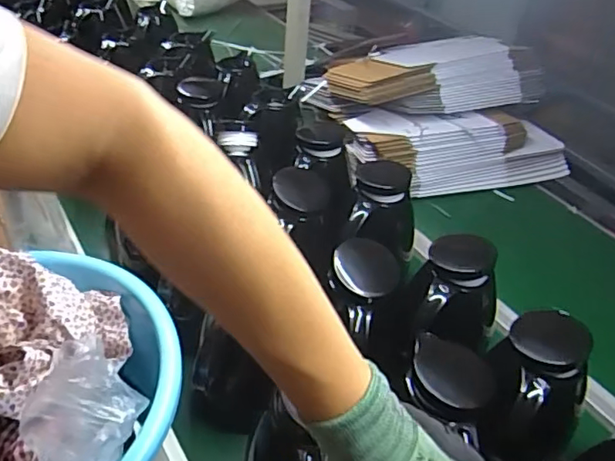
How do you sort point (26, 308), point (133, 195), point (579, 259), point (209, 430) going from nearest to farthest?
1. point (133, 195)
2. point (26, 308)
3. point (209, 430)
4. point (579, 259)

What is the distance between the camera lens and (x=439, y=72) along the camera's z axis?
1.067 metres

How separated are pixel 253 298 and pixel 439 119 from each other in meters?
0.872

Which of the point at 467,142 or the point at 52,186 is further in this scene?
the point at 467,142

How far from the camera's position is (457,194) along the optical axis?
115.5cm

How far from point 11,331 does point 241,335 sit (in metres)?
0.402

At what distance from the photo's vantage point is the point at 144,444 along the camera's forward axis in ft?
1.826

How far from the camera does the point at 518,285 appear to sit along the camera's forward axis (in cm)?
104.3

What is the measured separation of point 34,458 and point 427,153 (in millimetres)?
820

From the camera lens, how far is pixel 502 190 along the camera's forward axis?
3.885 feet

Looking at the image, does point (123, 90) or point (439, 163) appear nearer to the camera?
point (123, 90)

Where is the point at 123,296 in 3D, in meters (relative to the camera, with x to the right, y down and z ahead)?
(-0.230, 0.083, 0.696)

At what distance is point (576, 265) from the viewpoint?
1.045 m

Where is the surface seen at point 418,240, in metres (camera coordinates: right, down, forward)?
(0.200, 0.017, 1.018)

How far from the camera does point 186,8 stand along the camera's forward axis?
1748mm

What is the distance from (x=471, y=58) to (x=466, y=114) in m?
0.107

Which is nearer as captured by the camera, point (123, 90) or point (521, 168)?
point (123, 90)

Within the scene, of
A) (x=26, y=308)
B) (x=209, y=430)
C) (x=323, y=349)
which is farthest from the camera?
(x=209, y=430)

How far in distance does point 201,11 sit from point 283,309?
5.416 feet

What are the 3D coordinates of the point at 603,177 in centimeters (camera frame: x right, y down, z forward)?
(89.1, -16.0, 172.4)

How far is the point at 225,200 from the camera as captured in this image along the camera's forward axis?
29.6cm

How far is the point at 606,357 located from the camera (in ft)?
3.028

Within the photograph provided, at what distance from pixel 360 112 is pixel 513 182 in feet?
1.164
